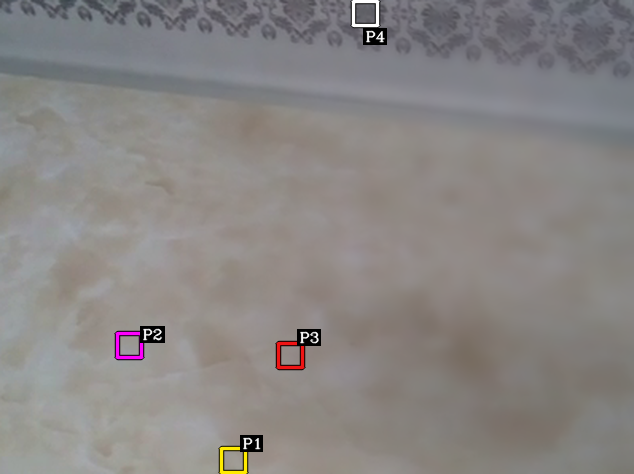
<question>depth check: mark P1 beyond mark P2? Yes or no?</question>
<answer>no</answer>
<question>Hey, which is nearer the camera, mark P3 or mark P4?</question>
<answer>mark P3</answer>
